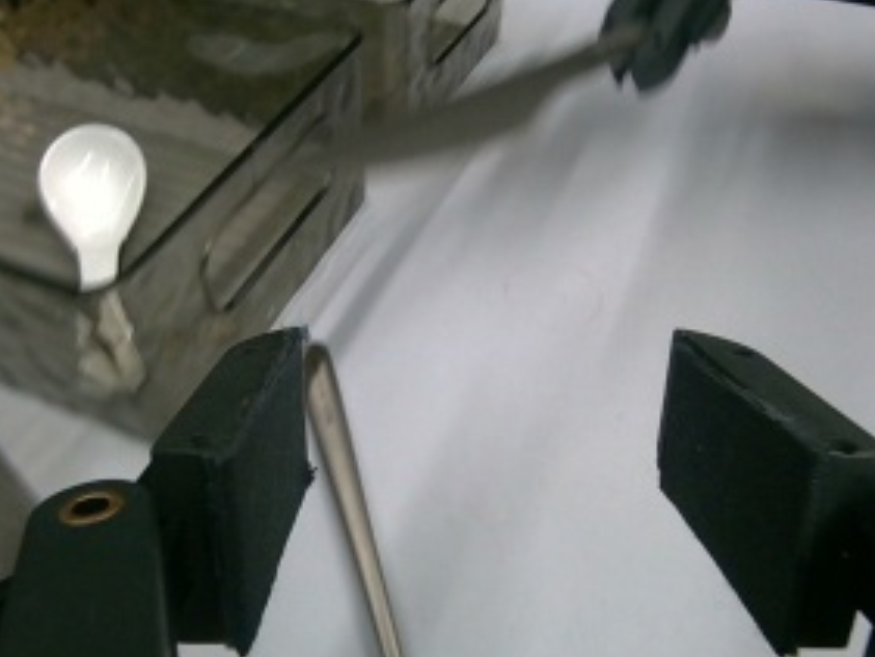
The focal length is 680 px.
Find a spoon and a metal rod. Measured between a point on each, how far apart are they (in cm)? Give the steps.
Spoon: pixel (94, 166), depth ≈ 28.8 cm
Metal rod: pixel (328, 418), depth ≈ 22.8 cm
Offset across the image ≈ 14.8 cm
Depth offset = 28.8 − 22.8 = 6.0 cm
Total distance = √(offset across the image² + depth offset²) = √(14.8² + 6.0²) = 16.0 cm
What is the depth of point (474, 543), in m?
0.206
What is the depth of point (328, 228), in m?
0.280
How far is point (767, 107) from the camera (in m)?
0.371
